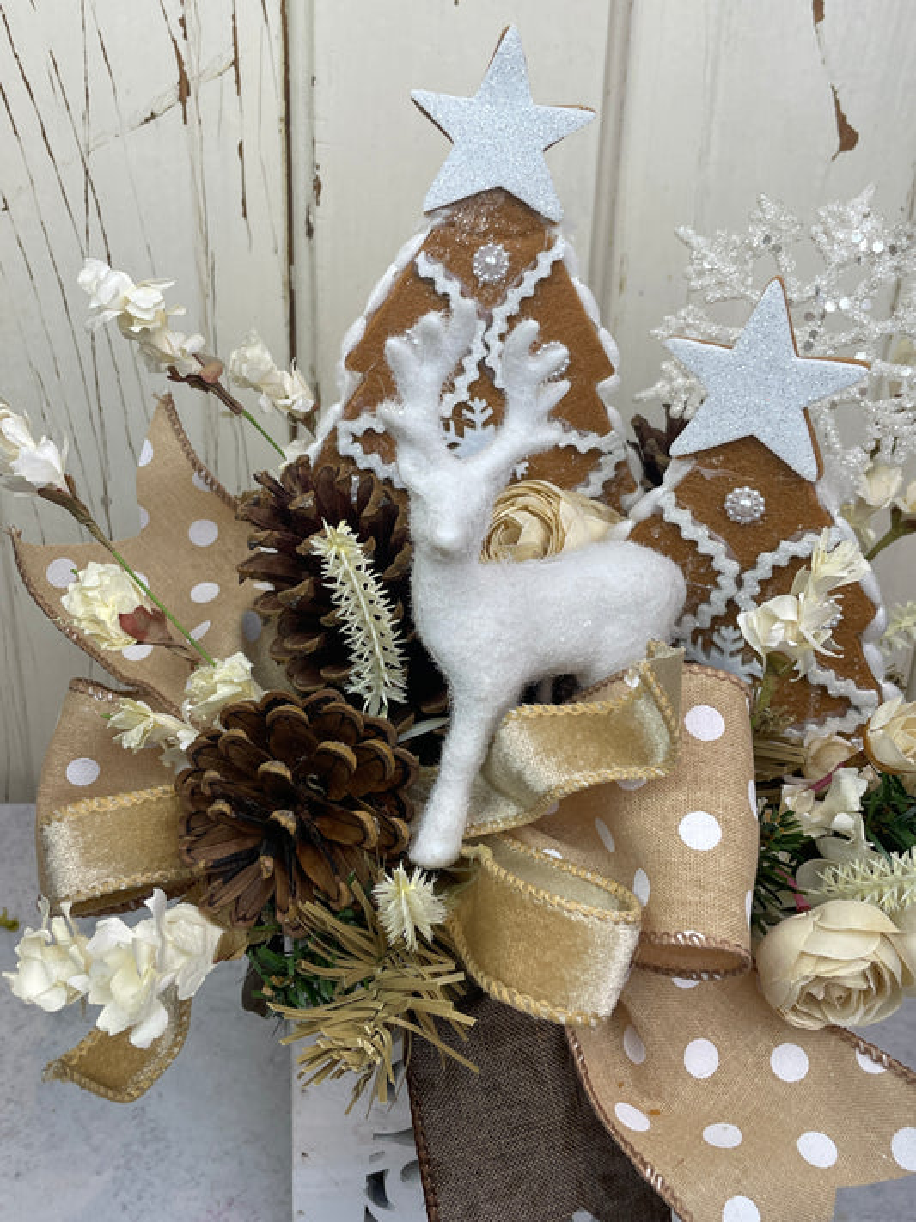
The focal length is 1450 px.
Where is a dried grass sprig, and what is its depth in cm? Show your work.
Pixel: (372, 1001)
Edges: (348, 1109), (361, 889)
Span in the image = √((361 - 348)² + (1109 - 889)²) = 220 px
Real span ≈ 7.2 cm
Distance from the camera = focal length × real span / span in the image = 1450 × 7.2 / 220 = 47.5 cm
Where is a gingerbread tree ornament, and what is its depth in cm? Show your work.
Pixel: (502, 287)
Edges: (502, 36), (516, 473)
Span in the image = √((516 - 502)² + (473 - 36)²) = 437 px
Real span ≈ 16.2 cm
Distance from the camera = focal length × real span / span in the image = 1450 × 16.2 / 437 = 53.8 cm
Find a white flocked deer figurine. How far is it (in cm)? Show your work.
Pixel: (502, 595)
Edges: (456, 853), (471, 306)
Span in the image = √((471 - 456)² + (853 - 306)²) = 547 px
Real span ≈ 17.2 cm
Distance from the camera = focal length × real span / span in the image = 1450 × 17.2 / 547 = 45.6 cm
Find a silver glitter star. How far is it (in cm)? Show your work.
Pixel: (760, 387)
Edges: (671, 447), (853, 361)
Span in the image = √((853 - 671)² + (447 - 361)²) = 201 px
Real span ≈ 6.9 cm
Distance from the camera = focal length × real span / span in the image = 1450 × 6.9 / 201 = 49.8 cm
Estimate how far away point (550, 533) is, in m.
0.52
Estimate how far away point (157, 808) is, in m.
0.49
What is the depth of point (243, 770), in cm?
46.6
